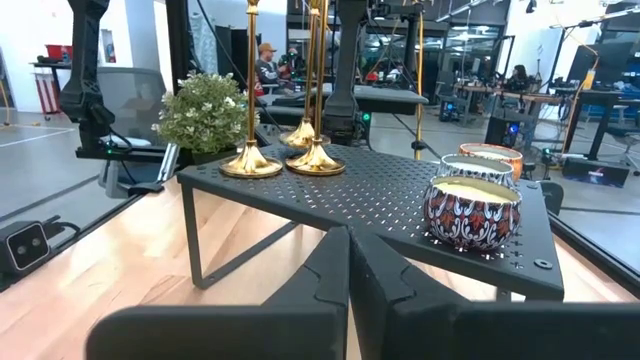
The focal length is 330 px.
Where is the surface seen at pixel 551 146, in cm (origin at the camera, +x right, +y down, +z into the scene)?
(275.8, -42.7, 377.0)

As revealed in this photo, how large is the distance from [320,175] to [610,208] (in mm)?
3699

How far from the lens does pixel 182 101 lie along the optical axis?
1.851 ft

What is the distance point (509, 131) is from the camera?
444.1 cm

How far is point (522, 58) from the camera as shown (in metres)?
4.28

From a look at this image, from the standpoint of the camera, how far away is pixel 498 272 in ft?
0.63

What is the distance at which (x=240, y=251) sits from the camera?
0.44m

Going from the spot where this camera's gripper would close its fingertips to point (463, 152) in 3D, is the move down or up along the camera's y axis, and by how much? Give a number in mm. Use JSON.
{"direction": "up", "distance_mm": 49}

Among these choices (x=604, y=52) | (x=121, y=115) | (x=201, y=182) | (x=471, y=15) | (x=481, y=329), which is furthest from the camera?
(x=471, y=15)

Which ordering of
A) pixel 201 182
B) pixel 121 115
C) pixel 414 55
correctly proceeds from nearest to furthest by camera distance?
pixel 201 182 < pixel 121 115 < pixel 414 55

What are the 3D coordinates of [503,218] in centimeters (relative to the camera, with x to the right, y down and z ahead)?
(11.3, 2.2, 19.4)

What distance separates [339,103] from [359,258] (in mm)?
648

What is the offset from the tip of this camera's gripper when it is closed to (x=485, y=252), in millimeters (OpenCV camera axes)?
(98, 27, 99)

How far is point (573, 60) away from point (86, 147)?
15.066ft

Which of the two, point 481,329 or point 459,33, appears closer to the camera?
point 481,329

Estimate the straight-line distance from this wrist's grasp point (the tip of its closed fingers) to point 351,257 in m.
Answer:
0.03

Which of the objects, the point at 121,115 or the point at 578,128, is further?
the point at 578,128

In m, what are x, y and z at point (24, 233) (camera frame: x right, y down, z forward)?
(-0.334, 0.058, 0.366)

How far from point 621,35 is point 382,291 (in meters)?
5.17

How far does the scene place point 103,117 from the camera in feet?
2.52

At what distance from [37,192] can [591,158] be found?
5421 millimetres

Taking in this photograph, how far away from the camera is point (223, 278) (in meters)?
0.39

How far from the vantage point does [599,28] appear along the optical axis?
147.63 inches

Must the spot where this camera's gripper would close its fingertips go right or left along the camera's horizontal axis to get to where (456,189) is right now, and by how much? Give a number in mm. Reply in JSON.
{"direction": "right", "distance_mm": 83}

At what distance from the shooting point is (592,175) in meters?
3.49

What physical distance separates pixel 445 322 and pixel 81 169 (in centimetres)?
389.0

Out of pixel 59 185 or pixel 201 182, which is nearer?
pixel 201 182
